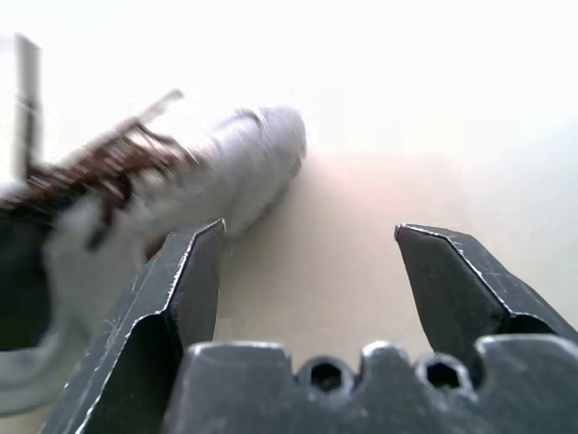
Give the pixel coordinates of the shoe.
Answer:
(181, 173)

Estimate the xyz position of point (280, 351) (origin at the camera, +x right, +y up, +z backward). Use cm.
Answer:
(-0.1, -2.1, -5.6)

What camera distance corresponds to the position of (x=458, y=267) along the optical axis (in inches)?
2.85

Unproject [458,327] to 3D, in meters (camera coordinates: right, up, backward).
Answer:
(0.036, -0.023, -0.073)

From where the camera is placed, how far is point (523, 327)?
6.1 cm

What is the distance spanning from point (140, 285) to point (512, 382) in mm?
62

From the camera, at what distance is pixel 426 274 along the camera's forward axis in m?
0.087

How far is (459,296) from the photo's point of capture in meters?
0.073

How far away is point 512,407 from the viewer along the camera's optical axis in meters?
0.049

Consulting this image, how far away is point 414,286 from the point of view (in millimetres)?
96

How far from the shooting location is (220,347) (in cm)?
5.5

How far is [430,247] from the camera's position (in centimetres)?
8.5

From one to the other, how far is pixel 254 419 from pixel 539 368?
4.2cm
